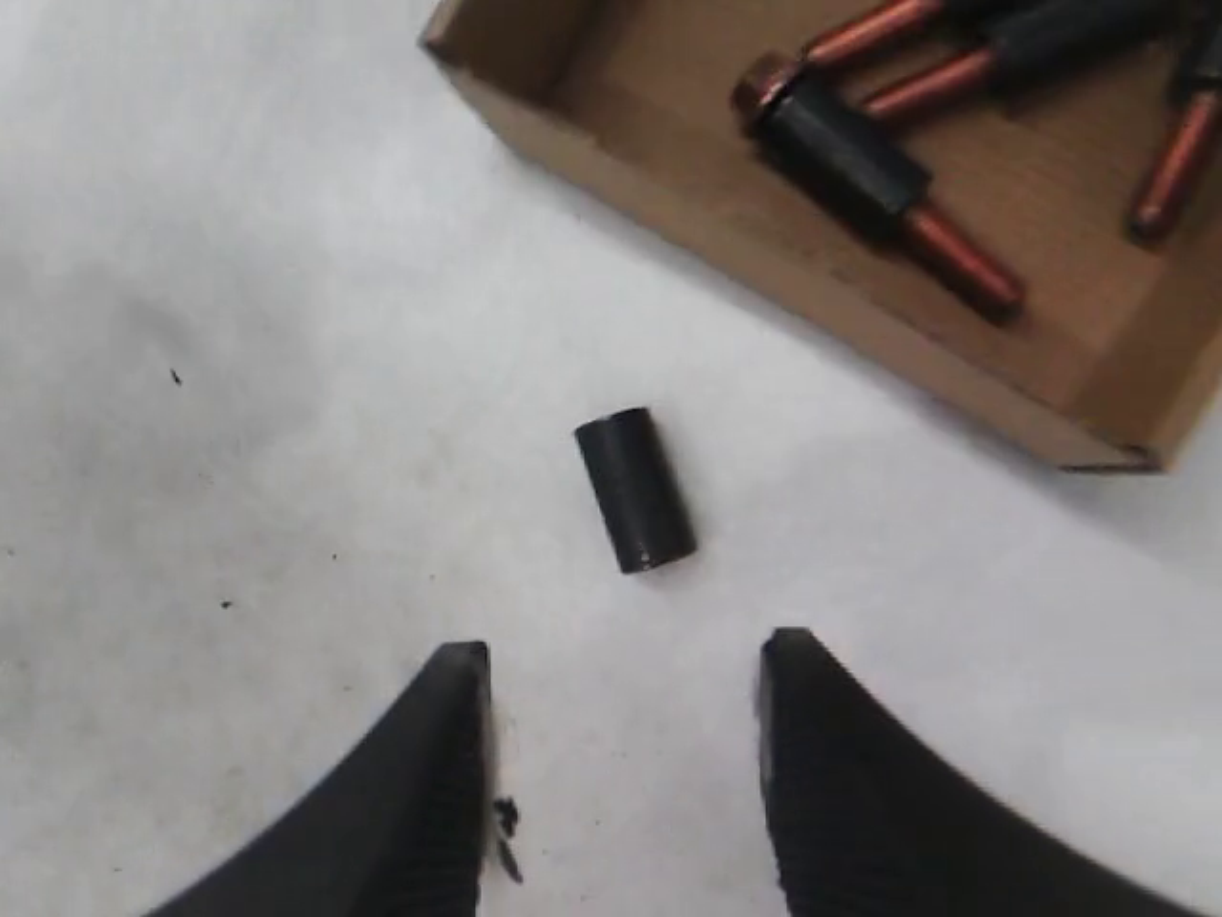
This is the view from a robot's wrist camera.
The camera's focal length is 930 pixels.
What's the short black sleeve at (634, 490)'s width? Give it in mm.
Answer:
Roughly 17 mm.
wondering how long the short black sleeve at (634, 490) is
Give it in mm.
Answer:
Roughly 33 mm.
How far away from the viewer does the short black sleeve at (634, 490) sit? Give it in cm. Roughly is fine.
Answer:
Roughly 20 cm.
